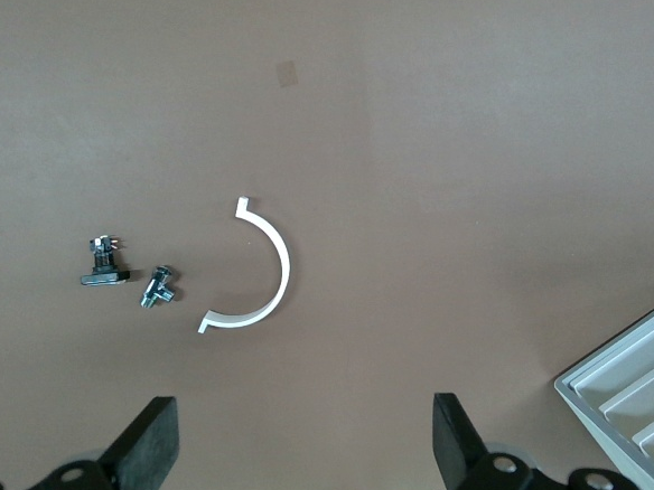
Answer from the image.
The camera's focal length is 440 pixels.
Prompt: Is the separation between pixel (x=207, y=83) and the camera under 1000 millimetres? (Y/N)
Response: Y

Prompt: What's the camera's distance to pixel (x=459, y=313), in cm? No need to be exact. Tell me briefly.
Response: Along the camera's viewing axis, pixel (x=459, y=313) is 60 centimetres out.

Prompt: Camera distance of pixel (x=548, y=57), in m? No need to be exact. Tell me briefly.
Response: The camera is separated from pixel (x=548, y=57) by 0.53 metres.

